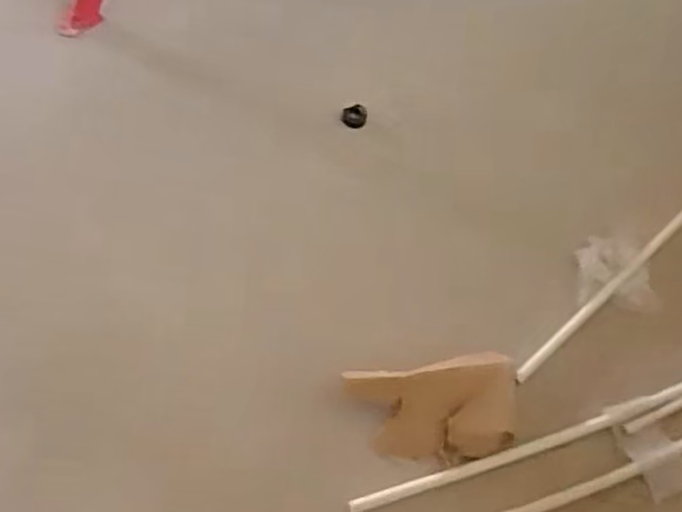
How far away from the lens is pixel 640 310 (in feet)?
4.775

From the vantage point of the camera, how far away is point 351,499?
123.1 centimetres

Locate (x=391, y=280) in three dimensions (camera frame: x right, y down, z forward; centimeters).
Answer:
(11.2, 5.5, 159.7)

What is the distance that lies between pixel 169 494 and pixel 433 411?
0.482m

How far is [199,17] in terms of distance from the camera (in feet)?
6.153

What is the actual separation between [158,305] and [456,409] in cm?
67.3

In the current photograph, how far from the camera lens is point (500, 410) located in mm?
1266

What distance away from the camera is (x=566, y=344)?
1406 millimetres

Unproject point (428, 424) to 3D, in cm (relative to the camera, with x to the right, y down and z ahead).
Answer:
(15.6, 29.9, 127.8)

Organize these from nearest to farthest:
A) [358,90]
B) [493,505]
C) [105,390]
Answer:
[493,505]
[105,390]
[358,90]

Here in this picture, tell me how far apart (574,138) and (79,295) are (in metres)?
1.550

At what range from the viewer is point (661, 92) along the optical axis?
2155 millimetres

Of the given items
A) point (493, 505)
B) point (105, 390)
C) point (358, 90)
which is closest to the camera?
point (493, 505)

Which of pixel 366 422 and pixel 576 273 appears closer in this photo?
pixel 366 422

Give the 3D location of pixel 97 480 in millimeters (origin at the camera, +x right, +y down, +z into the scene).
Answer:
(-419, 386, 1239)

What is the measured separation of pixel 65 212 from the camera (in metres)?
1.624

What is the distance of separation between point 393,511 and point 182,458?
389mm

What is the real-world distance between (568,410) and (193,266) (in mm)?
853

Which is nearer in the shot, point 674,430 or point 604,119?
point 674,430

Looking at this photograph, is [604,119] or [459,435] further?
[604,119]

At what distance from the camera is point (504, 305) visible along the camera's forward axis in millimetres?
1486

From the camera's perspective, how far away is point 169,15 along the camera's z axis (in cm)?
185.2

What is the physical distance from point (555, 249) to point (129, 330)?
0.917m
